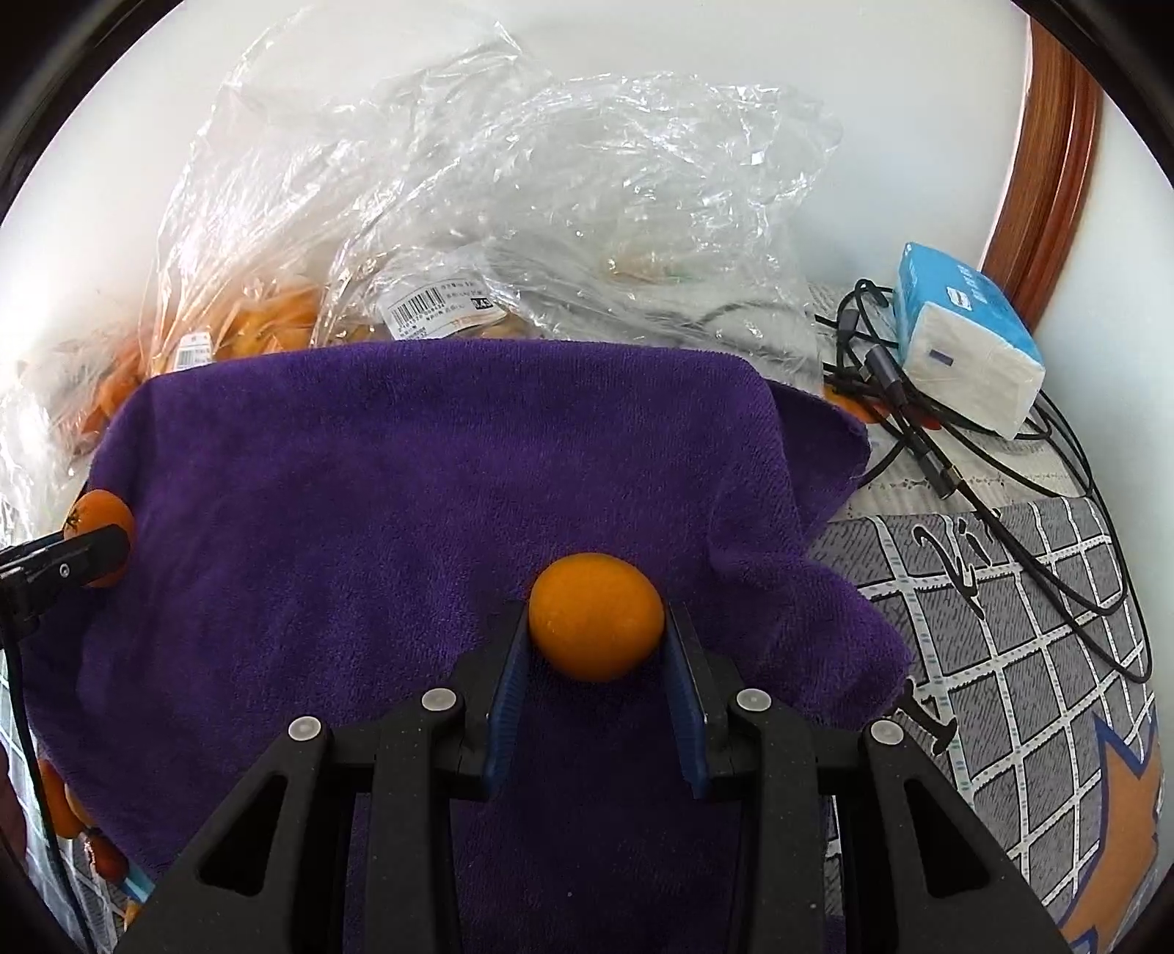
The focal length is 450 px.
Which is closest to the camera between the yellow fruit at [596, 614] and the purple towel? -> The yellow fruit
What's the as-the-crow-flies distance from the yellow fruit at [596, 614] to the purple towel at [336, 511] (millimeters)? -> 111 mm
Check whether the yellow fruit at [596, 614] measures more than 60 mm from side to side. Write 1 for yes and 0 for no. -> 0
